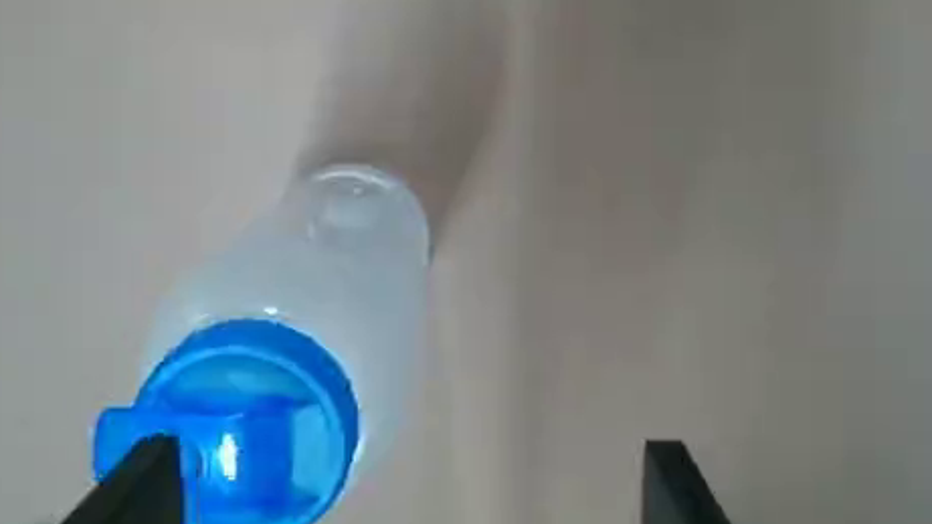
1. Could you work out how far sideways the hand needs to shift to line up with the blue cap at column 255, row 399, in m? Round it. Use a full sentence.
The left/right displacement of the blue cap at column 255, row 399 relative to the tool tip is 0.05 m left.
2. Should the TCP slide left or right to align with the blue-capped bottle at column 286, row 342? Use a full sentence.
Measured against the claw, the blue-capped bottle at column 286, row 342 lies left.
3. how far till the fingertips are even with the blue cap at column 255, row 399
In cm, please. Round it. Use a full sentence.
Along the tool axis, the blue cap at column 255, row 399 sits beyond the tool tip by 5 cm.
